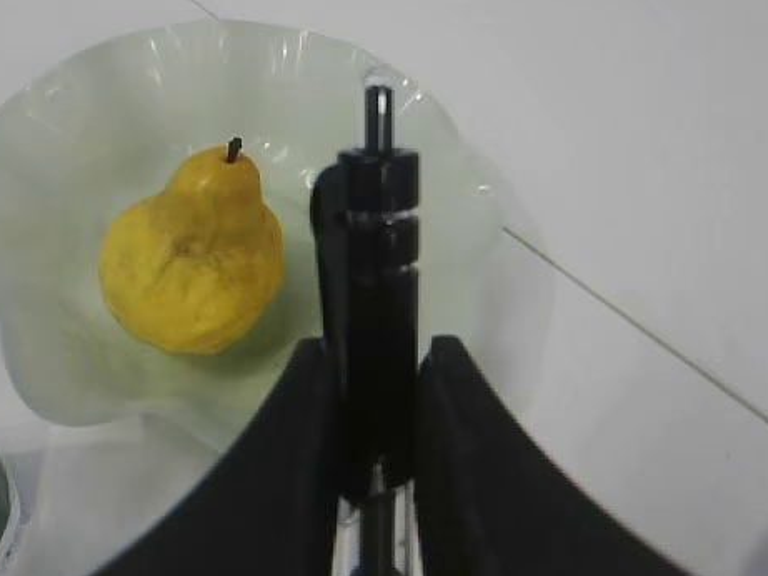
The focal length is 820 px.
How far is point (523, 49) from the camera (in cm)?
51.3
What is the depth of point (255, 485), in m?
0.079
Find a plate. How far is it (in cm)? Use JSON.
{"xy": [47, 142], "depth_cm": 36.1}
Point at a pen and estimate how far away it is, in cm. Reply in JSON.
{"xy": [375, 275], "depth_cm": 10.9}
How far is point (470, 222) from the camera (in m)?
0.356
